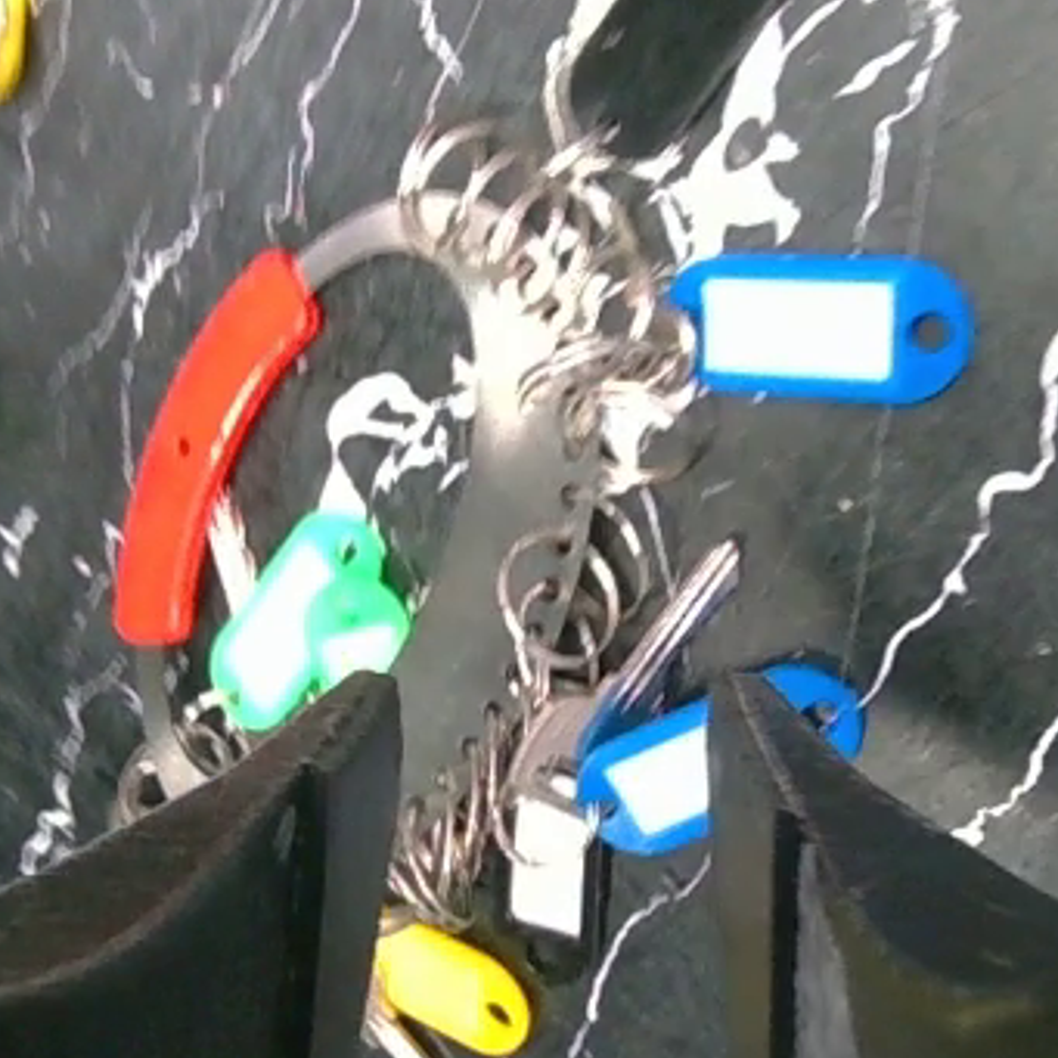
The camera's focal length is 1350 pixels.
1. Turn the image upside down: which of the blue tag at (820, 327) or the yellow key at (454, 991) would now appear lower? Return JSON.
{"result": "the blue tag"}
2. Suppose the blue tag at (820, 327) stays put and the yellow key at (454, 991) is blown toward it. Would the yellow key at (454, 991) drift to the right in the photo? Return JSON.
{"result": "yes"}
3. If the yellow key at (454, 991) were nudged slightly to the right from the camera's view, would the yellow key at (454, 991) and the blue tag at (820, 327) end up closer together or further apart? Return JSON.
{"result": "closer together"}
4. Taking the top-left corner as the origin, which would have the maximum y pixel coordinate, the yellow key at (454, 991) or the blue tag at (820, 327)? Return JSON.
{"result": "the yellow key"}
